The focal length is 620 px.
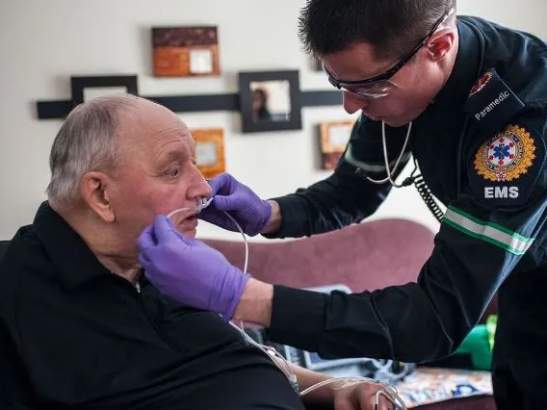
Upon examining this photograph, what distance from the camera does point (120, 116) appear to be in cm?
138

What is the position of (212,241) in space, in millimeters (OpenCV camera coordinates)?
(-257, 152, 2611)

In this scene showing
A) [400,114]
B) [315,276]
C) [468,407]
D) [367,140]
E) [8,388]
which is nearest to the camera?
[8,388]

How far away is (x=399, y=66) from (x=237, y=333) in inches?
28.4

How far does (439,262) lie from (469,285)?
0.25 feet

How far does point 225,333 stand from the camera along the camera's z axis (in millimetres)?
1457

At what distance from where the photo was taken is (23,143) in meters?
2.70

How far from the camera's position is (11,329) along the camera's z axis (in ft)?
3.96

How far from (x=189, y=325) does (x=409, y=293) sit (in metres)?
0.51

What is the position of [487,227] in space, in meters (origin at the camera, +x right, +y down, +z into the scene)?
(0.42, 0.04, 1.21)

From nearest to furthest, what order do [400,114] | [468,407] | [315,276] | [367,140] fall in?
[400,114], [367,140], [468,407], [315,276]

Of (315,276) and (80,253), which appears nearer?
(80,253)

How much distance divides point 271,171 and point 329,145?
0.32m

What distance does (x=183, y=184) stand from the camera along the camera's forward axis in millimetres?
1436

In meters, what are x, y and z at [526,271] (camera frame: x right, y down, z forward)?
(0.59, 0.16, 1.44)

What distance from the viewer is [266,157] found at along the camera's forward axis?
2942mm

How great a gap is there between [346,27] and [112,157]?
56cm

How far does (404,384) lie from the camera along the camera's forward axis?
7.86 feet

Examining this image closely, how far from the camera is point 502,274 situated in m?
1.21

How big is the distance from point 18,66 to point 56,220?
1.59 meters

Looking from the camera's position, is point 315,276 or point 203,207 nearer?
point 203,207

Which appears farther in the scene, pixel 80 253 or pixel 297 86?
pixel 297 86

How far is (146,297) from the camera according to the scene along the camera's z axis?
1.49m
